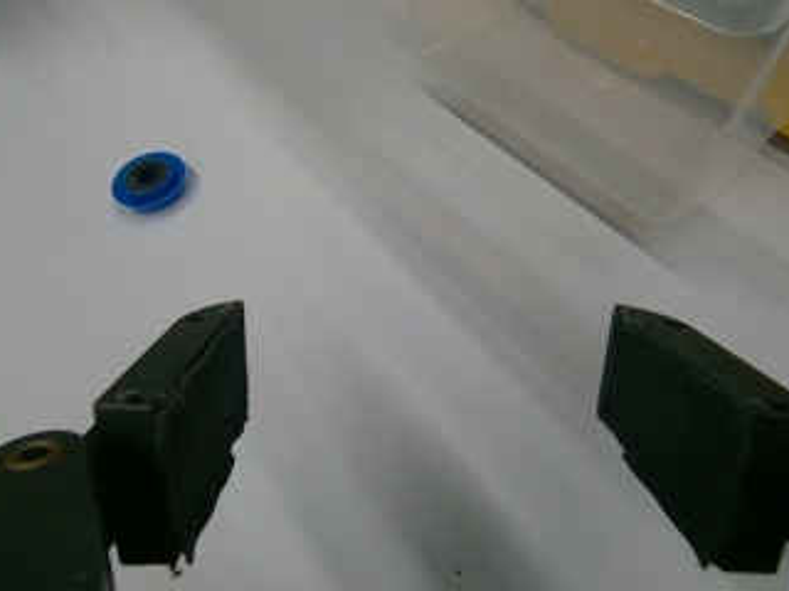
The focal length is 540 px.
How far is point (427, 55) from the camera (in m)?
0.24
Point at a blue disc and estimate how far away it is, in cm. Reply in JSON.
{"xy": [151, 176], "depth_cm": 21.4}
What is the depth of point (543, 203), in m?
0.19
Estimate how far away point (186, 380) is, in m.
0.07
